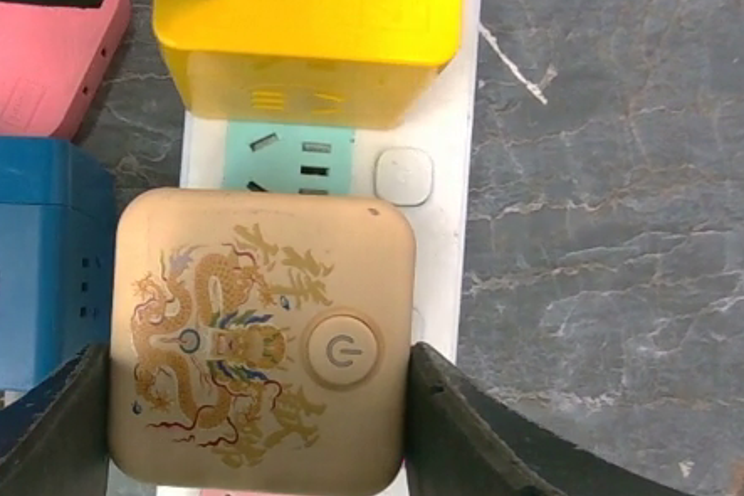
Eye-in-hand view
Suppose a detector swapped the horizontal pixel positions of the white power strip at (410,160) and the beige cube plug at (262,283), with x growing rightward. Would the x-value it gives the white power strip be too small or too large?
too small
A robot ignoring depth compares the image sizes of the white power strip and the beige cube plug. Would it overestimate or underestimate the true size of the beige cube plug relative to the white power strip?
overestimate
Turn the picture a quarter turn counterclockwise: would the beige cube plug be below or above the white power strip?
below
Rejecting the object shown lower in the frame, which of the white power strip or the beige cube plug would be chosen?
the white power strip
